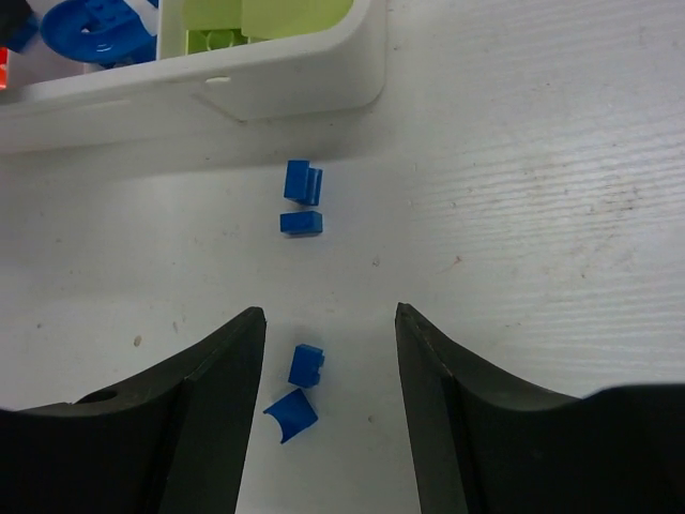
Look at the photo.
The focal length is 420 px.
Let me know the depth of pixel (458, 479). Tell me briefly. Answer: Close to 0.064 m.
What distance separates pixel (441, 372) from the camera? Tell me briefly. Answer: About 0.085 m from the camera.
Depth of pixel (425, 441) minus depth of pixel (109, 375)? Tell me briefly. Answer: Roughly -0.125 m.
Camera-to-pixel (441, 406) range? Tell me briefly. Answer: Its depth is about 0.074 m.
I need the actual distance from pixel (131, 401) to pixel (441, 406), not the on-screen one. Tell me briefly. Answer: Roughly 0.053 m in a straight line.
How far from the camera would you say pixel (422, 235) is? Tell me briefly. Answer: About 0.170 m.
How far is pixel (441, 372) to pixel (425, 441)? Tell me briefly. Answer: It comes to 0.018 m.
